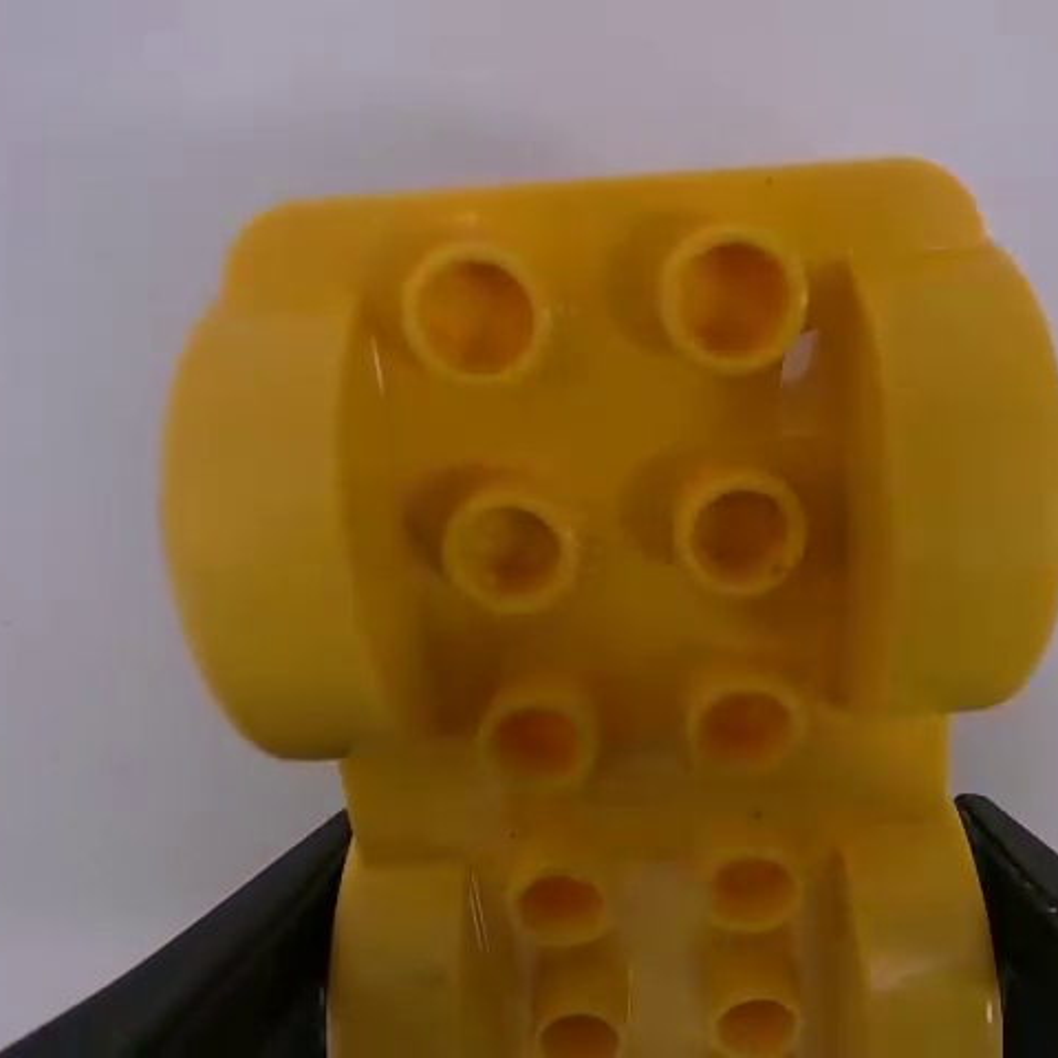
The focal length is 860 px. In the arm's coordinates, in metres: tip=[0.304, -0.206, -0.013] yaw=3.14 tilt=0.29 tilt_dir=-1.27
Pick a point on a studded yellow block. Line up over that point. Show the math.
Studded yellow block: pixel (613, 516)
Where the gripper would land: (664, 849)
Gap right in the image ≈ -0.002 m
Gap up in the image ≈ 0.040 m
Image right, in the arm's axes = (cos(yaw), sin(yaw)) = (cos(3.14), sin(3.14)) = (-1.000, 0.002)
Image up, in the arm's axes = (-sin(yaw), cos(yaw)) = (-0.002, -1.000)
Move = gap right * image right + gap up * image up = -0.002 * (-1.000, 0.002) + 0.040 * (-0.002, -1.000) = (0.002, -0.040) m
Target = tip + move = (0.304, -0.206) + (0.002, -0.040) = (0.306, -0.246) m
Length of the move = sqrt(0.002^2 + (-0.040)^2) = 0.040 m
Already lined up (within 0.02 m)? 0.040 >= 0.02, so no
